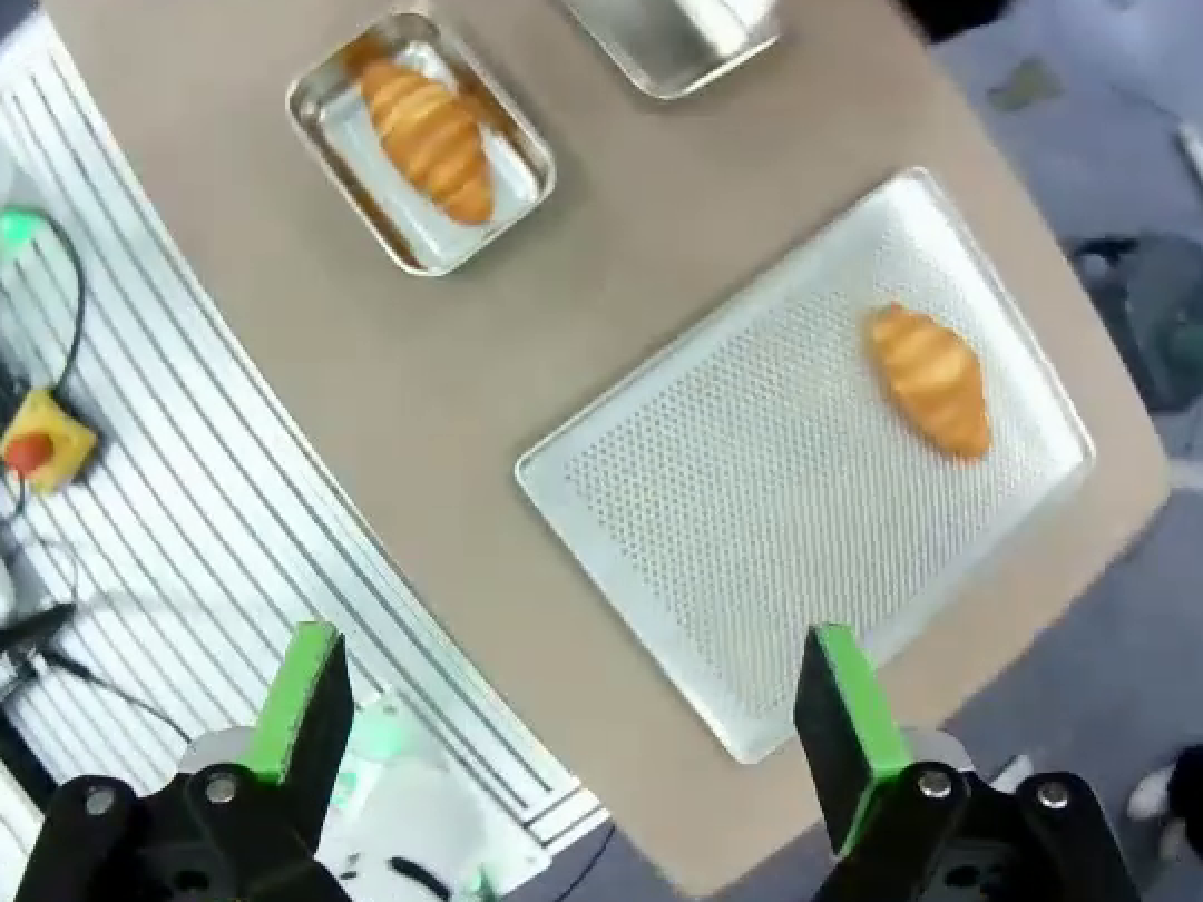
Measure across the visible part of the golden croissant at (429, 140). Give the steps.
Real span ≈ 6.5 cm
Opposite edges: (400, 170), (465, 105)
Apparent span = √((465 − 400)² + (170 − 105)²) = 92 px
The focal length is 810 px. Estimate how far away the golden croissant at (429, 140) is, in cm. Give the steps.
Depth = focal length × real span ÷ apparent span = 810 × 6.5 ÷ 92 = 57.2 cm
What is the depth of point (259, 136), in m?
0.57
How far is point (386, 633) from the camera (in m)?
0.72
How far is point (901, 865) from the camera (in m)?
0.07
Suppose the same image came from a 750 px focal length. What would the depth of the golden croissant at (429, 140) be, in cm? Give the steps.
Depth = focal length × real span ÷ apparent span = 750 × 6.5 ÷ 92 = 53.0 cm
